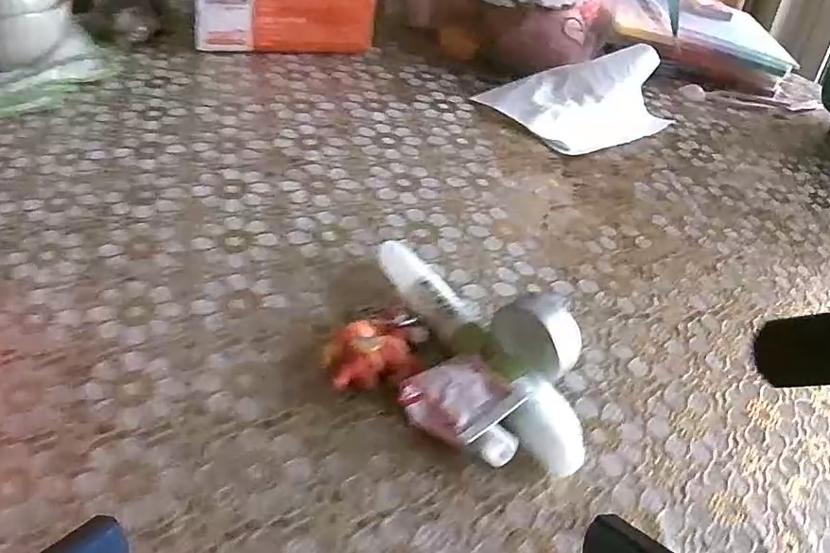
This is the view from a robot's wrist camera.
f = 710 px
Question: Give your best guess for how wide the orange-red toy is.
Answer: About 3.7 cm

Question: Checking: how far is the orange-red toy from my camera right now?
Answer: About 29.4 cm

